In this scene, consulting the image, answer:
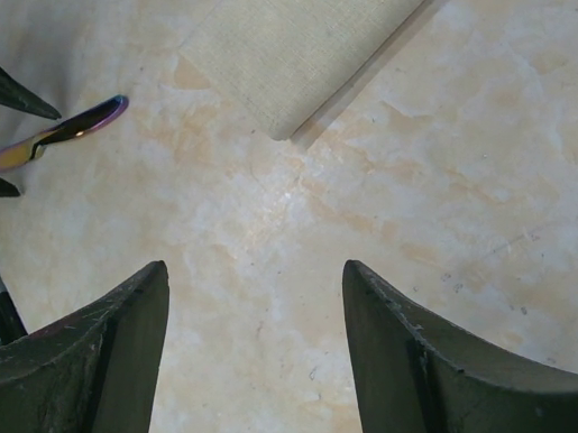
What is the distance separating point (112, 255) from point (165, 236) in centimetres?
5.0

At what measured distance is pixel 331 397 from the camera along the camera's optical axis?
0.828 ft

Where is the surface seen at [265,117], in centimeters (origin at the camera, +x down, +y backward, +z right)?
(-5.2, -25.5, -1.3)

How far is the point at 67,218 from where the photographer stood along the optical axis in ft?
1.19

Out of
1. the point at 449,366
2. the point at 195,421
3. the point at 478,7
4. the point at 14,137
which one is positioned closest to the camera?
the point at 449,366

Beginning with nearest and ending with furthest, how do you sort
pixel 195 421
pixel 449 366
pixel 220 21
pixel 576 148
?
pixel 449 366 → pixel 576 148 → pixel 220 21 → pixel 195 421

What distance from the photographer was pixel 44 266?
1.219 ft

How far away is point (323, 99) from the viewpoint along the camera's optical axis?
0.838ft

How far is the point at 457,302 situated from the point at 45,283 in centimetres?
30.2

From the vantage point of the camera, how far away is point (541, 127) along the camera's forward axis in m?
0.22

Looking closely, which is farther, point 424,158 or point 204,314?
point 204,314

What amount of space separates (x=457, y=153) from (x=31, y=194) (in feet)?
1.08

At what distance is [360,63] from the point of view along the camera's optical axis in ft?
0.82

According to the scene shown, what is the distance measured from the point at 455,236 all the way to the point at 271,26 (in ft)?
0.47

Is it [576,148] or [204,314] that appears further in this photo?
[204,314]

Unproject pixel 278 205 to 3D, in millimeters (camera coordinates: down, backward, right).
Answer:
(-6, -276, -6)

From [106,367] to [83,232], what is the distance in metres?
0.29

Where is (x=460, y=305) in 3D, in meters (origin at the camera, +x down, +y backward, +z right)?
(0.041, -0.226, 0.079)

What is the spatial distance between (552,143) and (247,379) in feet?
0.65

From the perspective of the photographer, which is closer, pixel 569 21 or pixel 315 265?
pixel 569 21

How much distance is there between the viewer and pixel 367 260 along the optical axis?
249 millimetres

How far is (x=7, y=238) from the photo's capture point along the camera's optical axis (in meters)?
0.40

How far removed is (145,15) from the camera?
13.41 inches
